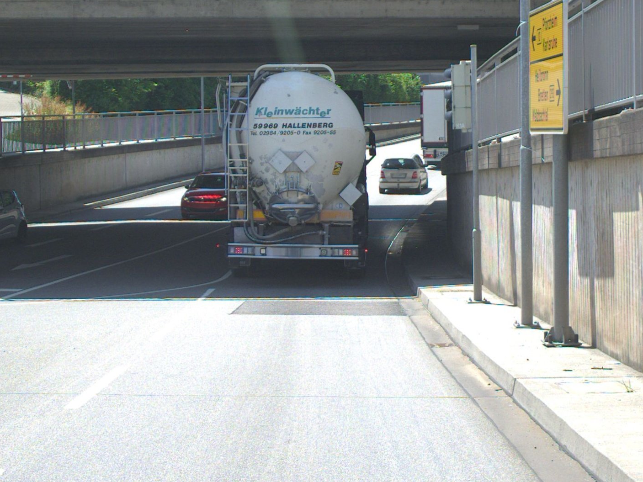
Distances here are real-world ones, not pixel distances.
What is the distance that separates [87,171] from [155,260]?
2345 centimetres

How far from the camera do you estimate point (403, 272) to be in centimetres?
3124

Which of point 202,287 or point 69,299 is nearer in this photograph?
point 69,299

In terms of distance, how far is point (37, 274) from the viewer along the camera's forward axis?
30.5m

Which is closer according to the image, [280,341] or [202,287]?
[280,341]

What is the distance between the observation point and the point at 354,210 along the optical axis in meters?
27.2

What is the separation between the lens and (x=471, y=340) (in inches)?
702

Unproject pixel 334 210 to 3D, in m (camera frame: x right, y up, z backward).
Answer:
(0.22, 0.52, -26.87)

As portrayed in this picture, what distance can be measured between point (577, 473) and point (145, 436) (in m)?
3.15

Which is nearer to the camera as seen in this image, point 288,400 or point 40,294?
point 288,400

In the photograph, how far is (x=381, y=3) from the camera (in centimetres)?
3038

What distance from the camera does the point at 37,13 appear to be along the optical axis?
29328mm

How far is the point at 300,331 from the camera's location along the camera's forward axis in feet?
63.5

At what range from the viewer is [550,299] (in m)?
19.2

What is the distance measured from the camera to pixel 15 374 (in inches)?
583

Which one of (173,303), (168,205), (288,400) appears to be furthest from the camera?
(168,205)

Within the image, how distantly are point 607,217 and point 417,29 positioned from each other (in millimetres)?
19507

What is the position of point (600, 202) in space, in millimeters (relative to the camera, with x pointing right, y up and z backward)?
(2751, 378, -15453)

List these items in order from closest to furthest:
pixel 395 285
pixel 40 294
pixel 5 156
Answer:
pixel 40 294 < pixel 395 285 < pixel 5 156

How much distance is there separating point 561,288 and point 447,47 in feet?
77.7

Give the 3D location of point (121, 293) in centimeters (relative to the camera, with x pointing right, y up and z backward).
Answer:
(-330, -86, -2581)

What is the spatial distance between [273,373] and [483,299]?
7.66 m

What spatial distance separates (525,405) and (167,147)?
182 feet
